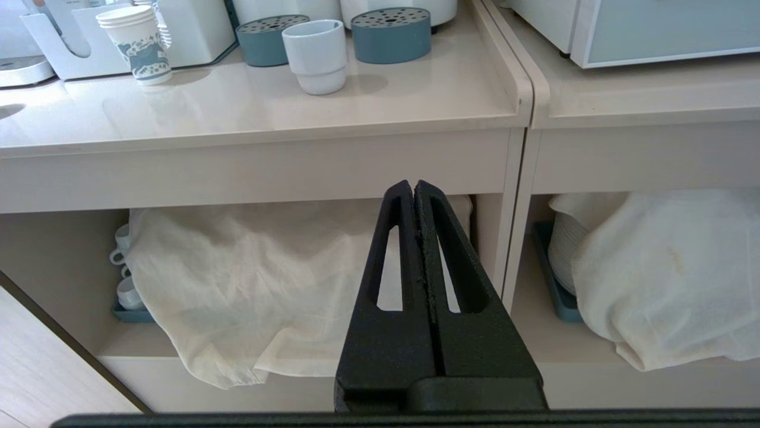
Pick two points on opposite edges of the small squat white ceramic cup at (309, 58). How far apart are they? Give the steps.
Actual size ≈ 7.1 cm
Edges: (289, 64), (346, 50)
Apparent size = sqrt((346 - 289)^2 + (64 - 50)^2) = 59 px
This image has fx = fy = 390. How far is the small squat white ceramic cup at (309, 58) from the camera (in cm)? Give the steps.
Distance from the camera = focal length * actual size / apparent size = 390 * 7.1 / 59 = 46.9 cm
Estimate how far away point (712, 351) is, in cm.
66.4
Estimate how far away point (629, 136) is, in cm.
39.9
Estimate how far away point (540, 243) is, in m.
0.881
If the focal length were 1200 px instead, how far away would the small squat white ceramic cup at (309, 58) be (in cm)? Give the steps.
Distance from the camera = focal length * actual size / apparent size = 1200 * 7.1 / 59 = 144.4 cm
